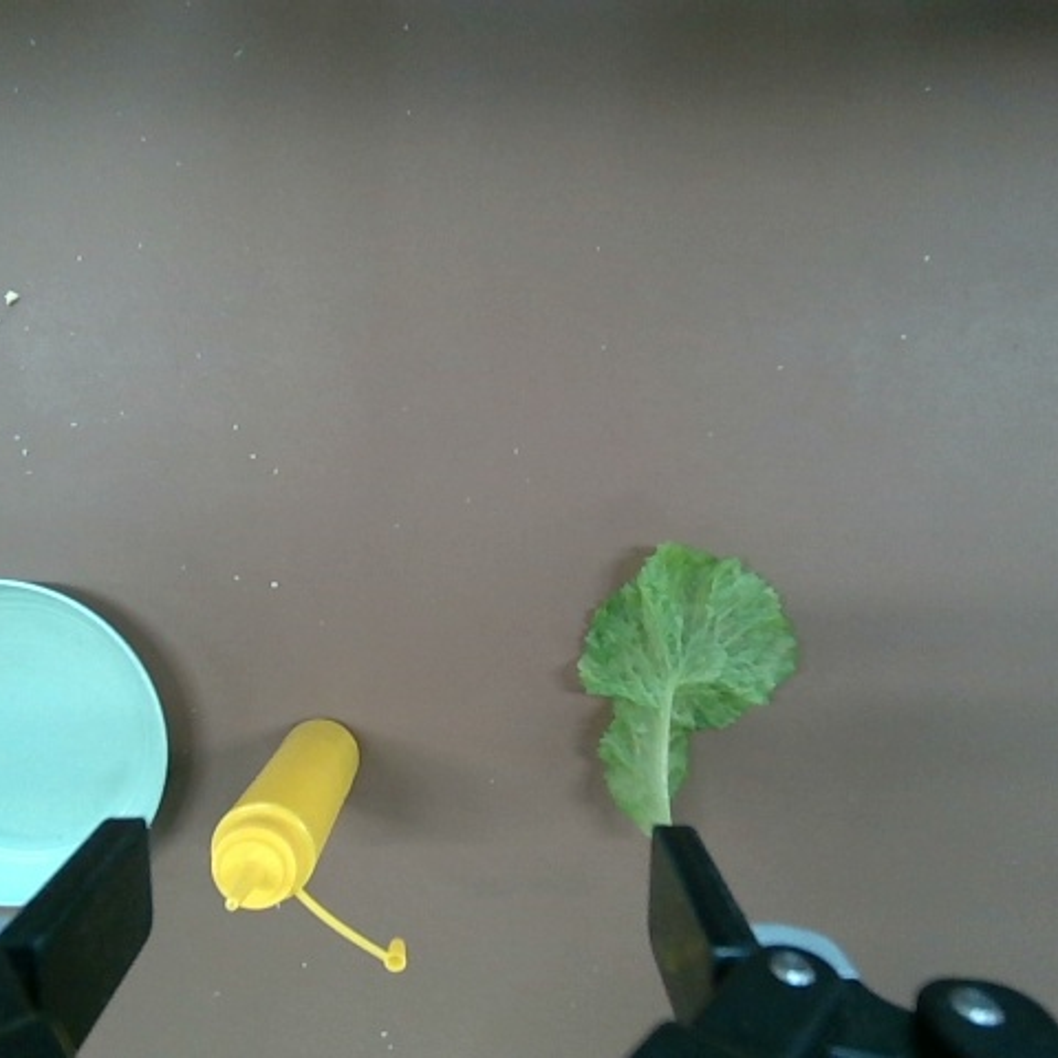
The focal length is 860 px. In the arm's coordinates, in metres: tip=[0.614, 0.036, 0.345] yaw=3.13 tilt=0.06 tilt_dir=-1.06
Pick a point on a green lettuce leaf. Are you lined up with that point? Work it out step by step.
Green lettuce leaf: at (691, 649)
Going straight down, the gripper lands at: (459, 597)
Gap right in the image ≈ 0.132 m
Gap up in the image ≈ -0.029 m
Image right, in the arm's axes = (cos(yaw), sin(yaw)) = (cos(3.13), sin(3.13)) = (-1.000, 0.012)
Image up, in the arm's axes = (-sin(yaw), cos(yaw)) = (-0.012, -1.000)
Move = gap right * image right + gap up * image up = 0.132 * (-1.000, 0.012) + (-0.029) * (-0.012, -1.000) = (-0.132, 0.031) m
New position = tip + move = (0.614, 0.036) + (-0.132, 0.031) = (0.482, 0.067) m
Length of the move = sqrt((-0.132)^2 + 0.031^2) = 0.136 m
Lined up (within 0.02 m)? 0.136 >= 0.02, so no
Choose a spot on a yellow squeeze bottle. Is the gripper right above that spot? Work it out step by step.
Yellow squeeze bottle: at (270, 838)
Going straight down, the gripper lands at: (459, 597)
Gap right in the image ≈ -0.081 m
Gap up in the image ≈ -0.085 m
Image right, in the arm's axes = (cos(yaw), sin(yaw)) = (cos(3.13), sin(3.13)) = (-1.000, 0.012)
Image up, in the arm's axes = (-sin(yaw), cos(yaw)) = (-0.012, -1.000)
Move = gap right * image right + gap up * image up = -0.081 * (-1.000, 0.012) + (-0.085) * (-0.012, -1.000) = (0.082, 0.084) m
New position = tip + move = (0.614, 0.036) + (0.082, 0.084) = (0.696, 0.120) m
Length of the move = sqrt(0.082^2 + 0.084^2) = 0.117 m
Lined up (within 0.02 m)? 0.117 >= 0.02, so no
